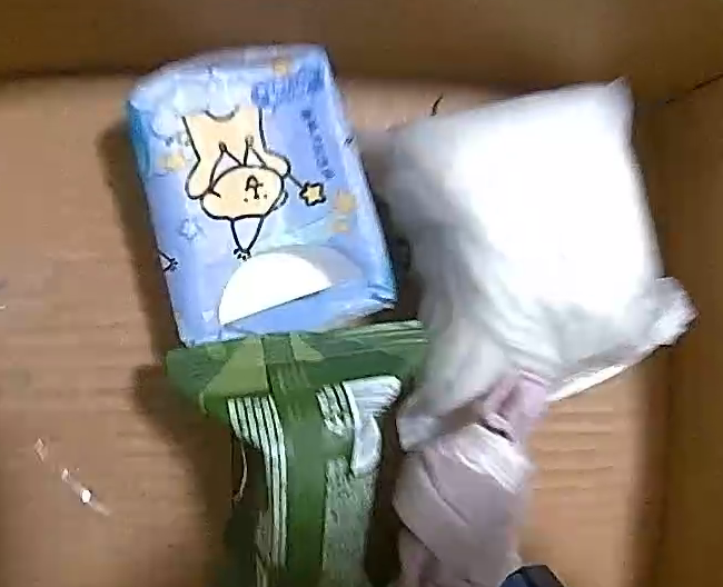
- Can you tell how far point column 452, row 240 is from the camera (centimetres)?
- I'd say 22.4 centimetres.
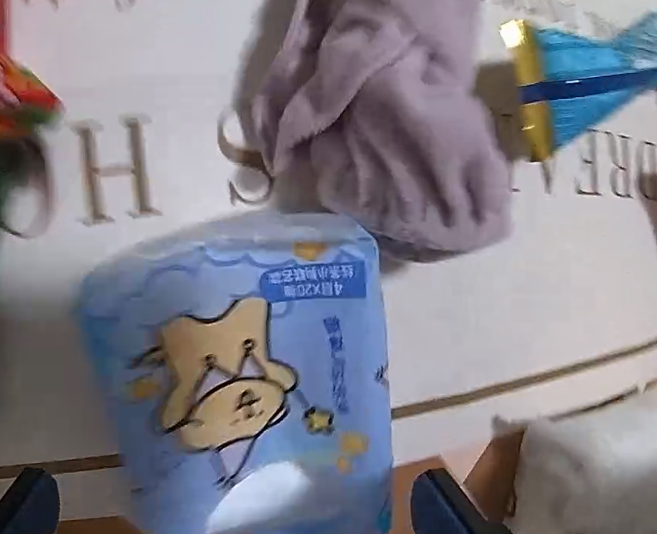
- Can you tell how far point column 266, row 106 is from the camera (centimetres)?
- I'd say 13.2 centimetres.
